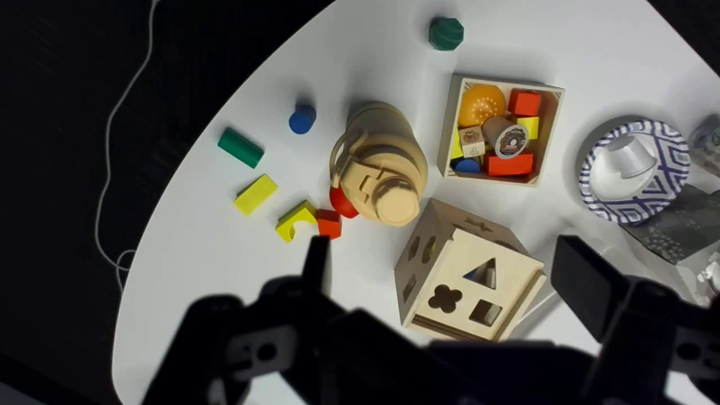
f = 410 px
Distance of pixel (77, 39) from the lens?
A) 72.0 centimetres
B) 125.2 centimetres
B) 125.2 centimetres

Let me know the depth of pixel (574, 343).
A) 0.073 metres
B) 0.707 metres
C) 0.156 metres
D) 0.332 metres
B) 0.707 metres

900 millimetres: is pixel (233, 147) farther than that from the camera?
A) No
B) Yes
A) No

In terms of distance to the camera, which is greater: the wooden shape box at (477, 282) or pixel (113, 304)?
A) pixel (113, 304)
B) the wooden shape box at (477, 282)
A) pixel (113, 304)

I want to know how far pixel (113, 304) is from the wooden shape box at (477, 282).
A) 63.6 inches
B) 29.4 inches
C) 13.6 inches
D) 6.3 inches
A) 63.6 inches

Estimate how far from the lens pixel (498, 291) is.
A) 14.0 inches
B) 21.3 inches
B) 21.3 inches

